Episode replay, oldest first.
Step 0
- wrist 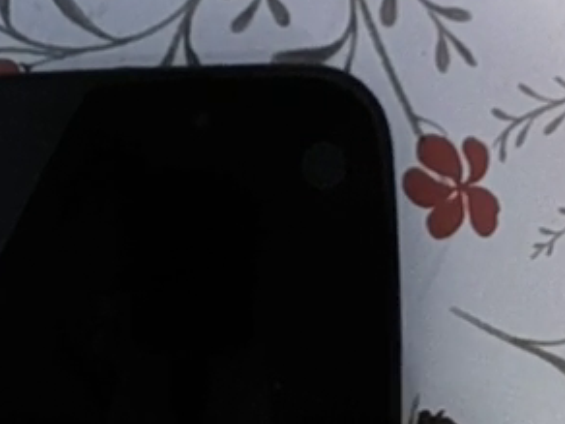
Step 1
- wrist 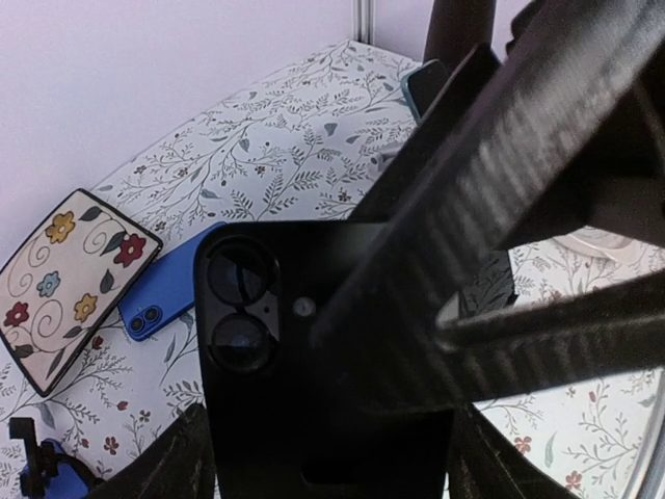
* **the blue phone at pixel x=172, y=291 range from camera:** 0.321 m
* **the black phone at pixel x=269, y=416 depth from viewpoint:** 0.088 m
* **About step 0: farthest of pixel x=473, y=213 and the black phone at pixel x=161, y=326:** pixel x=473, y=213
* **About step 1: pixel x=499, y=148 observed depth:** 0.031 m
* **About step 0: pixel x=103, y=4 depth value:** 0.103 m
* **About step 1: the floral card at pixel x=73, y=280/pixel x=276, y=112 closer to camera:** the floral card at pixel x=73, y=280
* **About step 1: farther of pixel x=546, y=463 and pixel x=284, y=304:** pixel x=546, y=463
